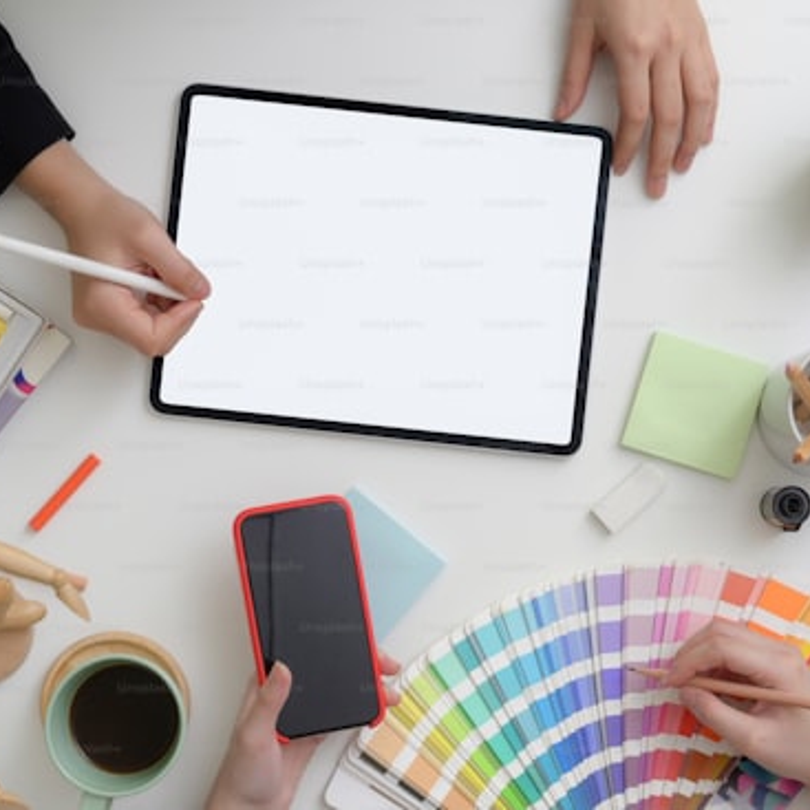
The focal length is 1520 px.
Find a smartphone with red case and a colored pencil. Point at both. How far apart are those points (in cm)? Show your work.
Smartphone with red case: pixel (310, 612), depth ≈ 92.8 cm
Colored pencil: pixel (782, 698), depth ≈ 90.3 cm
Offset across the image ≈ 28.7 cm
Depth offset = 92.8 − 90.3 = 2.5 cm
Distance = √(offset across the image² + depth offset²) = √(28.7² + 2.5²) = 28.8 cm
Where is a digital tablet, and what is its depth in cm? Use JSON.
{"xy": [385, 270], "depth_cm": 97.7}
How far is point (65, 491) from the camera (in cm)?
97.6
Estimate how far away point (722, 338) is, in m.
0.989
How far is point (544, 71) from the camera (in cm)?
100.0
